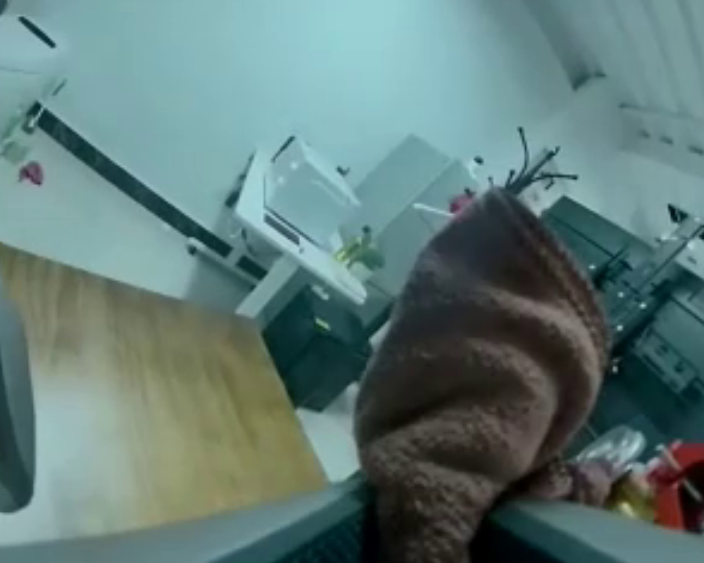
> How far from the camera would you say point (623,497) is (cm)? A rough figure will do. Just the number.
10
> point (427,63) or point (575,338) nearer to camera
point (575,338)
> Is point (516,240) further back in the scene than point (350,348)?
nope
